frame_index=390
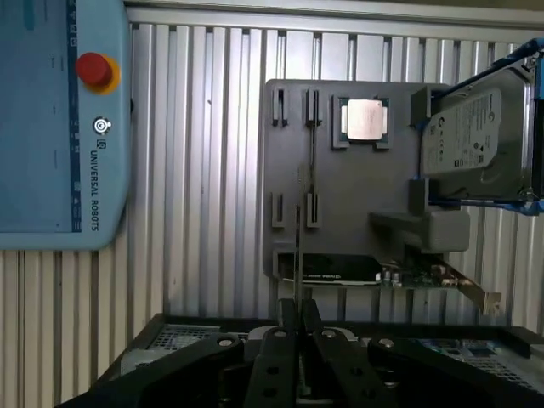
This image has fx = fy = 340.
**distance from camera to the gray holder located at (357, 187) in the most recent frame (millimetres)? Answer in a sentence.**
Its depth is about 371 mm.

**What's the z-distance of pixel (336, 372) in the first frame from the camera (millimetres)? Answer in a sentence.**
I'd estimate 83 mm.

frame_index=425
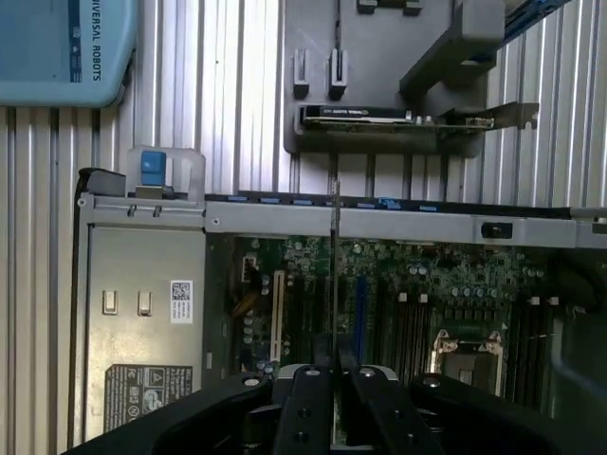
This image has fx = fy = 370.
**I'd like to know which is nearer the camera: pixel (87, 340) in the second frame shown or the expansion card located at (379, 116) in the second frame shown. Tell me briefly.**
Going with pixel (87, 340) in the second frame shown.

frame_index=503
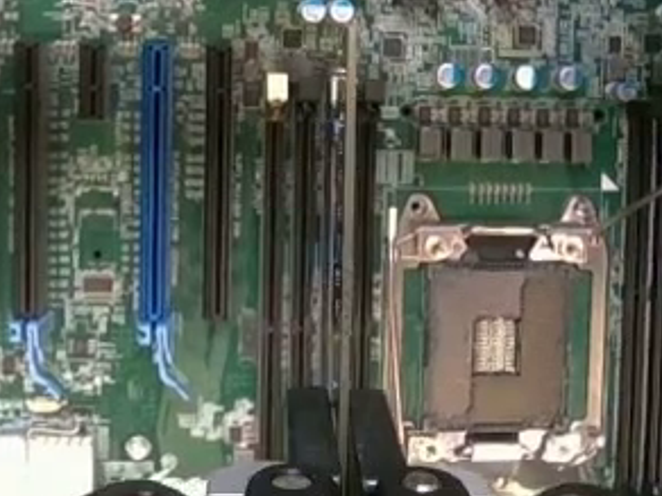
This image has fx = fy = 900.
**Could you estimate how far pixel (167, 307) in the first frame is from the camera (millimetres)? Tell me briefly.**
Somewhere near 373 mm.

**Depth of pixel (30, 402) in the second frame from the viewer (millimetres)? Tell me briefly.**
370 mm.

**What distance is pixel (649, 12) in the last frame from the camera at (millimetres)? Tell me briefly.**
Approximately 305 mm.

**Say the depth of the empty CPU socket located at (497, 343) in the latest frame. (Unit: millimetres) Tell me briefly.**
Close to 314 mm.

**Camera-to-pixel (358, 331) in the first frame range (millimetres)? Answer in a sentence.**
The camera is 366 mm from pixel (358, 331) in the first frame.

